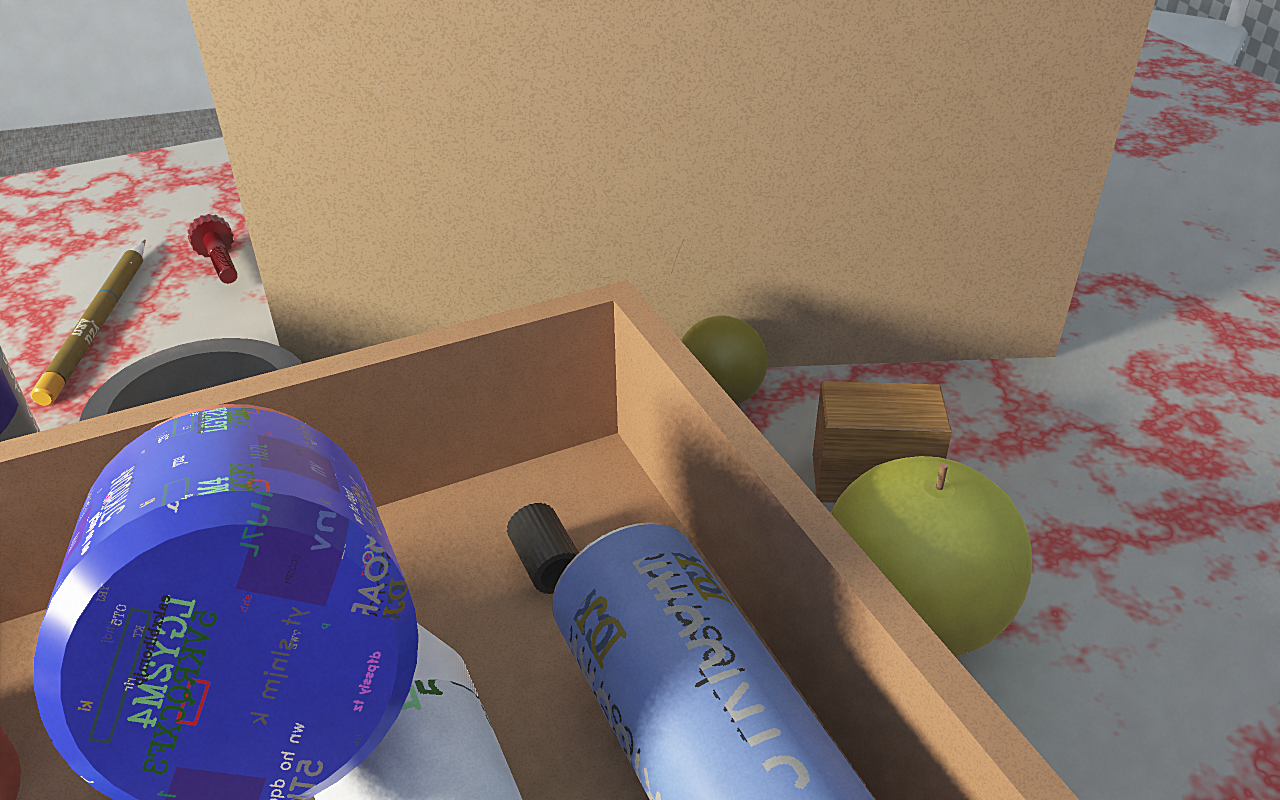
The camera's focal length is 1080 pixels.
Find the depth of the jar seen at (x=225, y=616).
9.8 inches
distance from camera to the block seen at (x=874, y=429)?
17.0 inches
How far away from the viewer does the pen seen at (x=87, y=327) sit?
21.8 inches
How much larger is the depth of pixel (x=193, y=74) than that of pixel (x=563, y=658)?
98.2 inches
